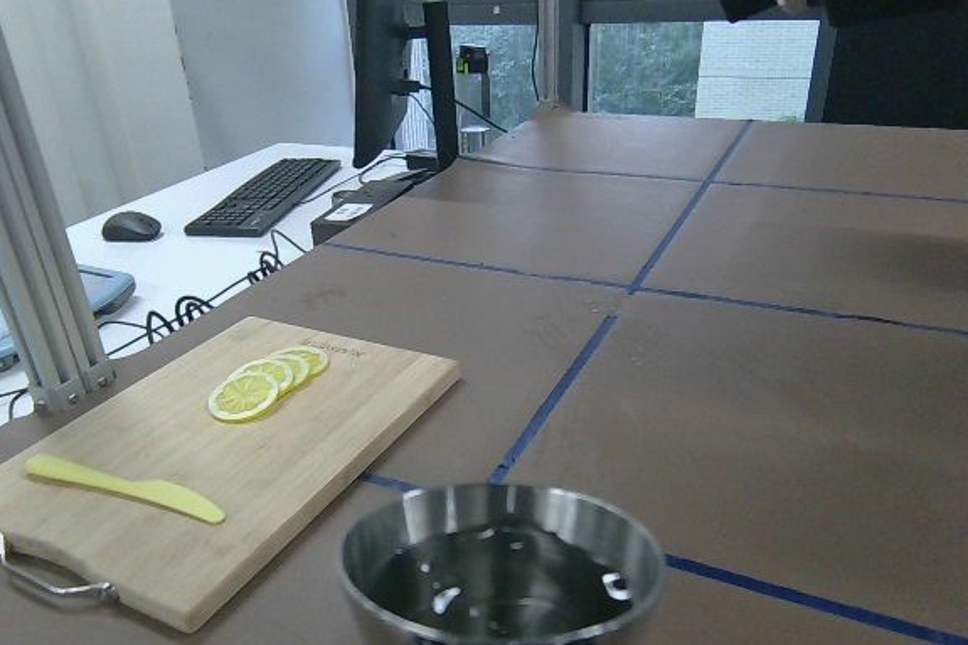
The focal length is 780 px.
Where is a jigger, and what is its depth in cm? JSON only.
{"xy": [500, 607], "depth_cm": 16.3}
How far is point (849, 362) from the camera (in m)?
0.665
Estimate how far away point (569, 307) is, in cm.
79.3
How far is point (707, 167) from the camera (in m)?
1.177
